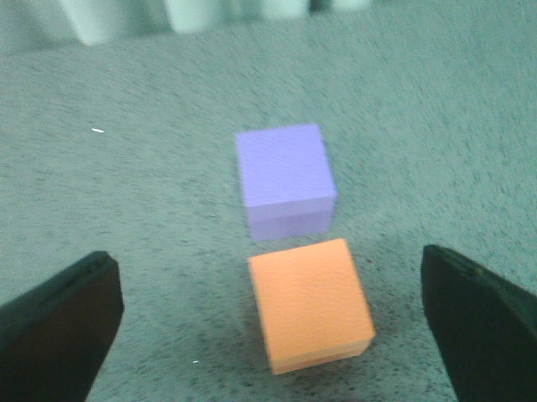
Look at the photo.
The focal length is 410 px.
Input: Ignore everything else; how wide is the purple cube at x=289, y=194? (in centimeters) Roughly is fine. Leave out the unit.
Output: 6
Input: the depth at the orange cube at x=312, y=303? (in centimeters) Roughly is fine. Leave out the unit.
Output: 24
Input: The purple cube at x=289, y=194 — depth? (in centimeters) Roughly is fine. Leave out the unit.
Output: 27
